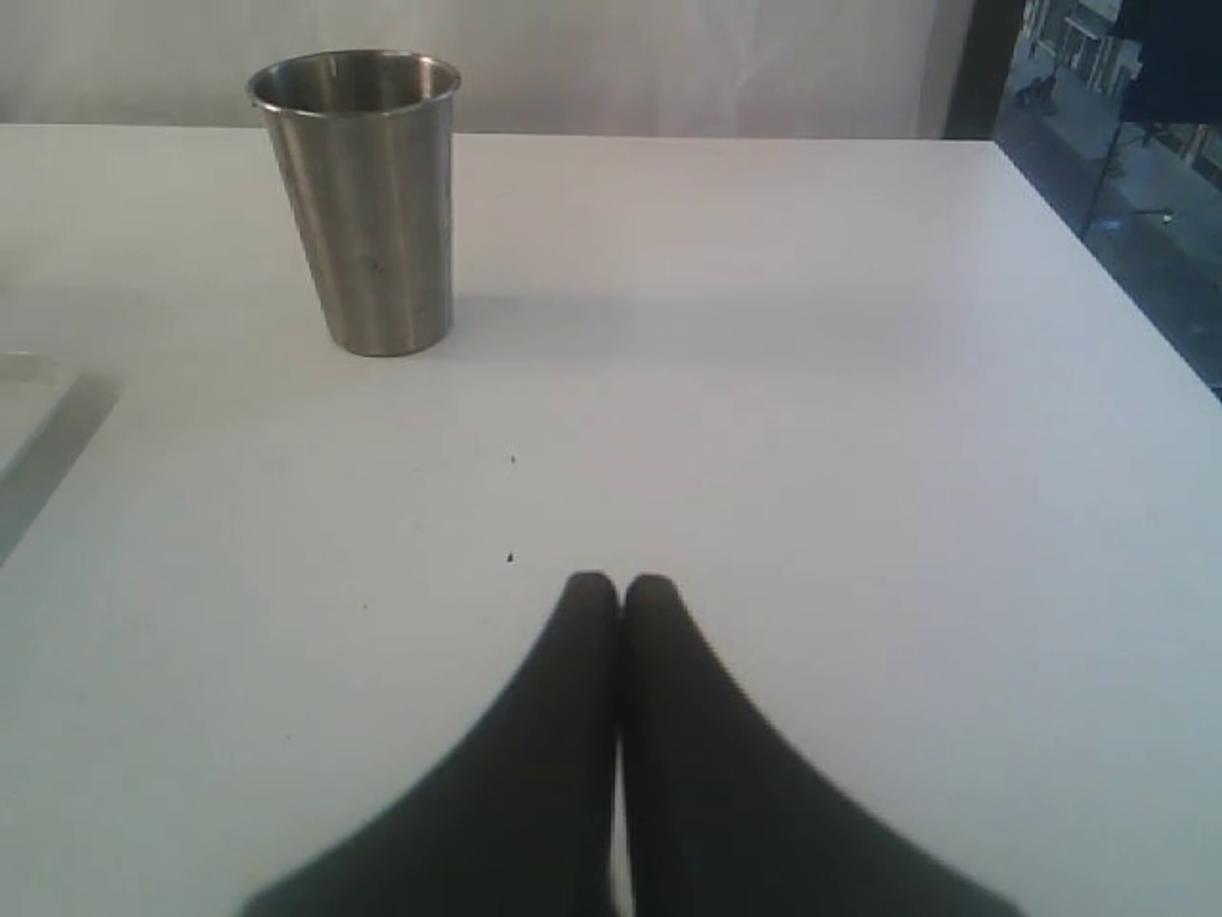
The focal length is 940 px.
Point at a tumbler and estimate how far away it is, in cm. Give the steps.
Position in the image: (365, 199)
Opposite edges: (353, 50), (353, 352)
Apparent size = 352 - 50 = 302 px
Actual size ≈ 14.0 cm
Distance = focal length * actual size / apparent size = 940 * 14.0 / 302 = 43.6 cm
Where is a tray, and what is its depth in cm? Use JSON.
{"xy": [31, 449], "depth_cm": 40.0}
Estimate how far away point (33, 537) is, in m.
0.35
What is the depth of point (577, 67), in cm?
74.9
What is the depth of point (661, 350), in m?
0.47
